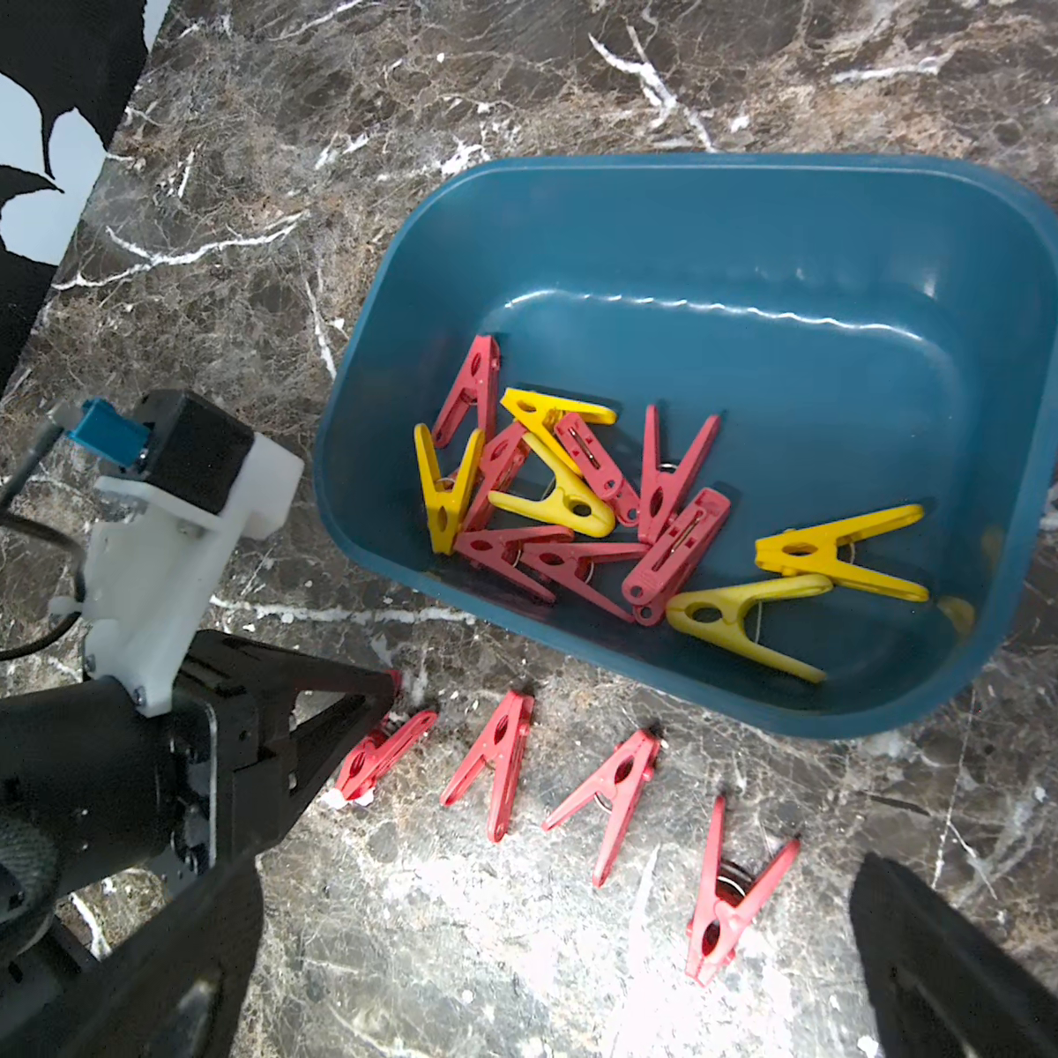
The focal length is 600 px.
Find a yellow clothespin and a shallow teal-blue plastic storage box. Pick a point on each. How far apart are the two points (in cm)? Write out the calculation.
Yellow clothespin: at (728, 600), depth ≈ 21.9 cm
Shallow teal-blue plastic storage box: at (852, 302), depth ≈ 23.1 cm
Gap in the image plane ≈ 11.9 cm
Depth gap = 23.1 - 21.9 = 1.2 cm
Total distance = √(gap in the image plane² + depth gap²) = √(11.9² + 1.2²) = 12.0 cm
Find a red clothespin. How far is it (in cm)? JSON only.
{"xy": [733, 897], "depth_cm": 20.7}
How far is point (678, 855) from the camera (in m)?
0.22
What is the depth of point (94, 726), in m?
0.17
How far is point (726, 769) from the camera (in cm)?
22.3
